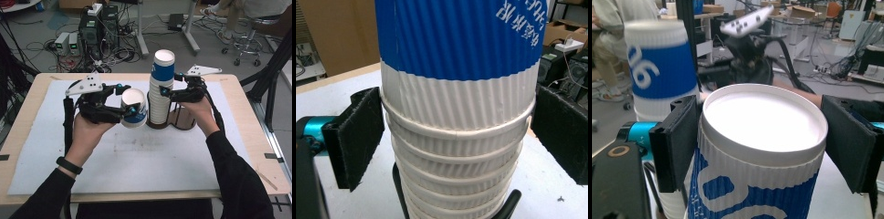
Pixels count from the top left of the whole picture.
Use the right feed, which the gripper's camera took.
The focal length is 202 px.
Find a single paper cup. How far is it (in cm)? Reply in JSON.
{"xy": [762, 135], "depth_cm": 8.0}
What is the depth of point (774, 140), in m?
0.079
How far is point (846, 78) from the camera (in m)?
2.665
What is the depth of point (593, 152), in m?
1.333
